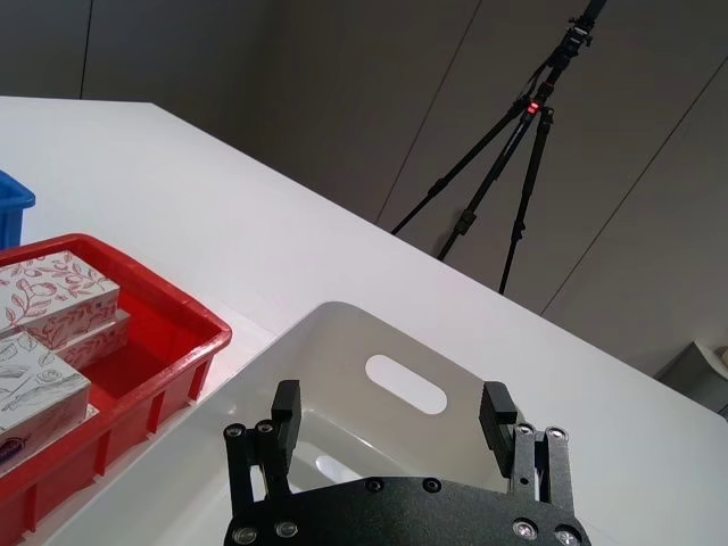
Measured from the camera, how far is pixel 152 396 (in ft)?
1.02

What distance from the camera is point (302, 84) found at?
1.64 meters

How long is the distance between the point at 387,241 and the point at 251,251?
274mm

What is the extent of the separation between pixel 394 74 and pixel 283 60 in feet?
1.35

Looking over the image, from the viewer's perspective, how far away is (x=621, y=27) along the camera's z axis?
4.492 feet

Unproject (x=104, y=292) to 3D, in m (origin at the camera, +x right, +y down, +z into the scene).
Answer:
(-0.220, 0.014, 0.372)

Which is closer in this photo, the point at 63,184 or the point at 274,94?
the point at 63,184

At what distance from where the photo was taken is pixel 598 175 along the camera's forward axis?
1563 mm

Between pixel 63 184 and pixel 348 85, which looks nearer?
pixel 63 184

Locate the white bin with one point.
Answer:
[398, 387]

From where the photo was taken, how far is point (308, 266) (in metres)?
0.72

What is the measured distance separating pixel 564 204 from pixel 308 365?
146.8 cm

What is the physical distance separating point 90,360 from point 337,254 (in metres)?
0.45

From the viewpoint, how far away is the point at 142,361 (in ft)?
1.36

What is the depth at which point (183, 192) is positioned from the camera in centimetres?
74.2

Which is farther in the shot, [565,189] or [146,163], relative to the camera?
[565,189]

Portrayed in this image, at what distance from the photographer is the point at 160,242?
61.1 cm

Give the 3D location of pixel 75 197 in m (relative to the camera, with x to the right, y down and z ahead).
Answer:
(-0.405, -0.109, 0.617)
